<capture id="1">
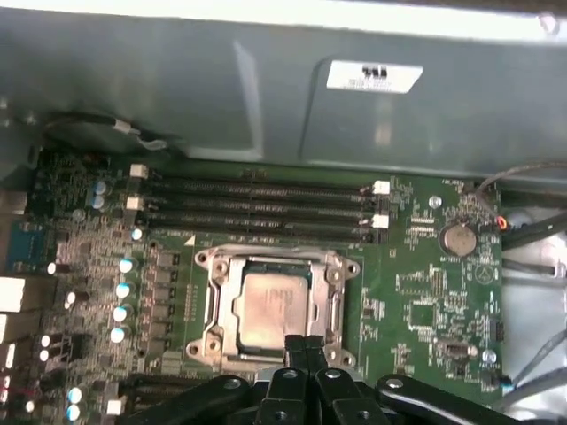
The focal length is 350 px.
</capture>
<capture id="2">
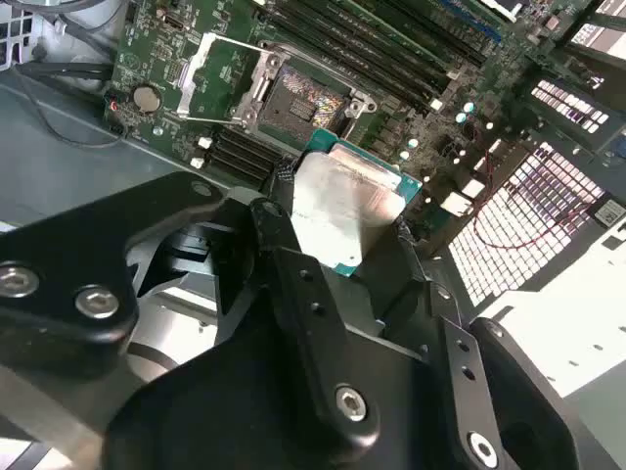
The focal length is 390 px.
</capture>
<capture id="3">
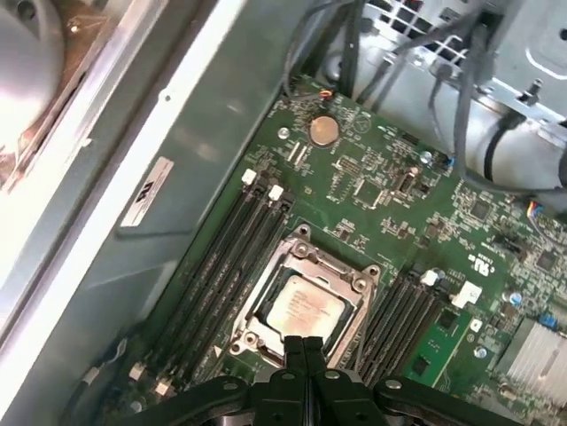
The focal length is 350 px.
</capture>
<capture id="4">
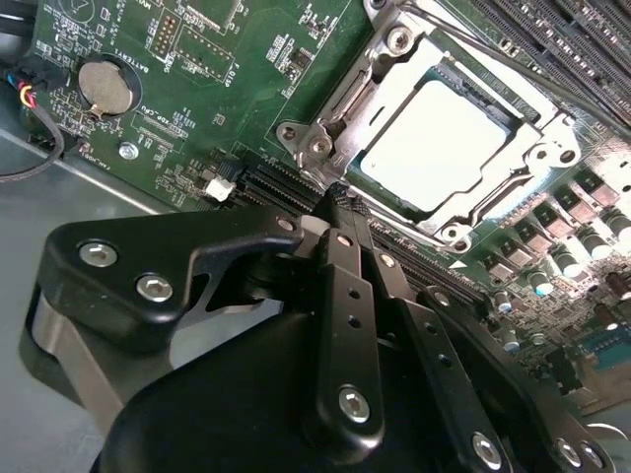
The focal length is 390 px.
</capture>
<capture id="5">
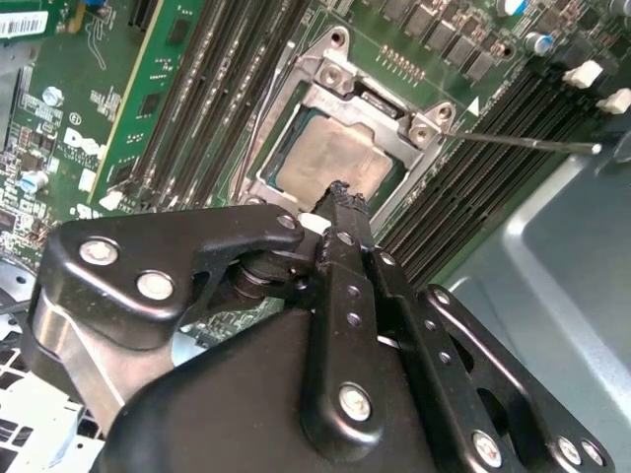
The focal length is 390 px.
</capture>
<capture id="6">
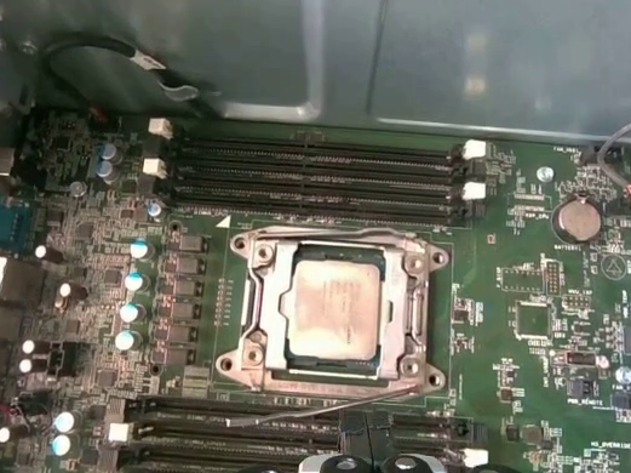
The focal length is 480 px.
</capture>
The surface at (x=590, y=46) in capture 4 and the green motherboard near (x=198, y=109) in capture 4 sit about 13.9 cm from each other.
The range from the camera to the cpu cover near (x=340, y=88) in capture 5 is 16.3 cm.
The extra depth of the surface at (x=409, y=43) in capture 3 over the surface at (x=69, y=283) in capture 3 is 15.4 cm.
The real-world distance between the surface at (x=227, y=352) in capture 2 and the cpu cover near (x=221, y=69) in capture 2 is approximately 27.4 cm.
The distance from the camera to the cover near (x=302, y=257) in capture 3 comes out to 23.8 cm.
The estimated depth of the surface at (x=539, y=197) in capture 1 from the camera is 24.2 cm.
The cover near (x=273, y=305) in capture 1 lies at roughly 20.9 cm from the camera.
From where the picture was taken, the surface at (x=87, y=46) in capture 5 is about 15.7 cm away.
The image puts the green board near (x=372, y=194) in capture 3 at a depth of 24.5 cm.
